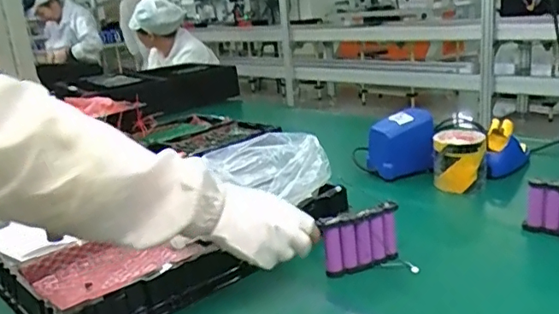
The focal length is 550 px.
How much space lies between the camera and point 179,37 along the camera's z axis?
7.510 feet

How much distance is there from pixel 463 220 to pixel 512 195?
0.19 m

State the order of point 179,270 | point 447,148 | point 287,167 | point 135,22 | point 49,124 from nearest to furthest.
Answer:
1. point 49,124
2. point 179,270
3. point 287,167
4. point 447,148
5. point 135,22

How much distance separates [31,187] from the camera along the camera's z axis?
1.614ft

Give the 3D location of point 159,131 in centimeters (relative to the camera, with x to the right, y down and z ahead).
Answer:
(-30.9, -6.5, 141.0)

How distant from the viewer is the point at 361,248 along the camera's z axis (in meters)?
0.74

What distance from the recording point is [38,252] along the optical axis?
78.8cm

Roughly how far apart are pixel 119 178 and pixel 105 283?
10.95 inches

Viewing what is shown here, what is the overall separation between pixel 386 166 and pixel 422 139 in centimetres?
8.6

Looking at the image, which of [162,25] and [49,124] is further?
[162,25]

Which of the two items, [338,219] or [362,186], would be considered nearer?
[338,219]

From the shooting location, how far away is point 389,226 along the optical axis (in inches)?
29.79

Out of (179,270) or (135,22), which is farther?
(135,22)

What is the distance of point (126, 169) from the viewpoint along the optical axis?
53.2cm

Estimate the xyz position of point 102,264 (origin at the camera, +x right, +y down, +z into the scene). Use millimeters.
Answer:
(-249, 151, 773)

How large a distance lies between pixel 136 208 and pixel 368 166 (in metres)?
0.65

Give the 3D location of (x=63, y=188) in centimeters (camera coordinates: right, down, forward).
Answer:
(-20.0, 2.9, 50.6)

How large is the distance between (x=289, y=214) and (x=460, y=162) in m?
0.45

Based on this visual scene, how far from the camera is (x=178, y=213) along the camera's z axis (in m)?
0.57

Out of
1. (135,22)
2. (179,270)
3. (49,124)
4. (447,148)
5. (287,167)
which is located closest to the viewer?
(49,124)

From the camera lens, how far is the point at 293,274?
29.61 inches

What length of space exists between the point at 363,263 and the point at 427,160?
1.279ft

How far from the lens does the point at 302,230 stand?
0.64 meters
